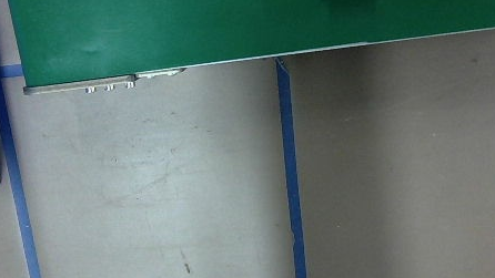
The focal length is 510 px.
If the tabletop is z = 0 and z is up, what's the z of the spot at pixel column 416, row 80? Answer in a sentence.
It's 0 cm up.
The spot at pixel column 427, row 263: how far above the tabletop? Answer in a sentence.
It's 0 cm up.
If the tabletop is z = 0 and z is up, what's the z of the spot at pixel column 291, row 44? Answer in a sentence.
Its height is 7 cm.
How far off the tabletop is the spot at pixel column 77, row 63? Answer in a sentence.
It's 7 cm up.
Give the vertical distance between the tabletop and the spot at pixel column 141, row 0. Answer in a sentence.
It's 7 cm up.
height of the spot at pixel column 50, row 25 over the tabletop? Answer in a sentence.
It's 7 cm up.
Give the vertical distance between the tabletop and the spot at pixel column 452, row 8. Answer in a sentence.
Its height is 7 cm.
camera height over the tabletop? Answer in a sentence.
The camera is at 43 cm.
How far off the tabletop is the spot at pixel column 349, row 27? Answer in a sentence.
Its height is 7 cm.
